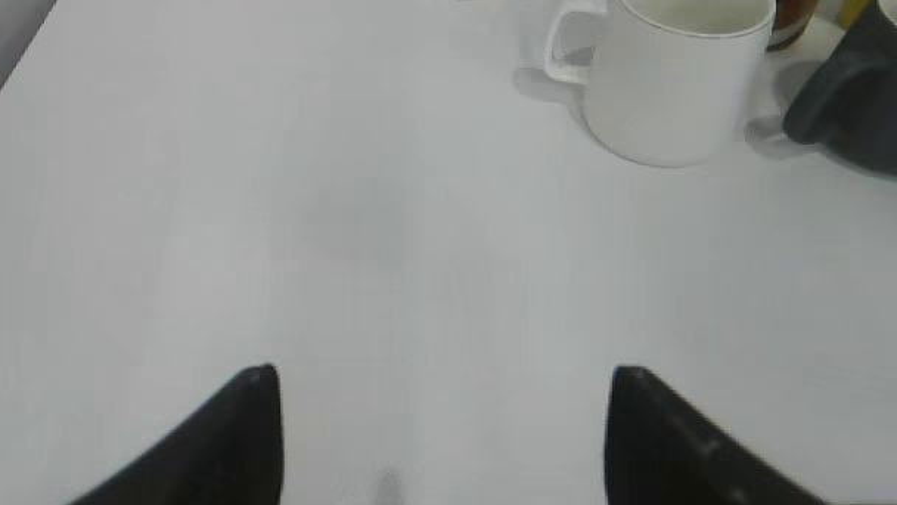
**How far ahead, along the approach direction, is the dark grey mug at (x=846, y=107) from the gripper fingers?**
Close to 29.9 cm.

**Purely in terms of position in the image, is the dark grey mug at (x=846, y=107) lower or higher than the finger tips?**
The dark grey mug at (x=846, y=107) is higher in the image.

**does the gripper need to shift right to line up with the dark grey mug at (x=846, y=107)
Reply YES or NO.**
YES

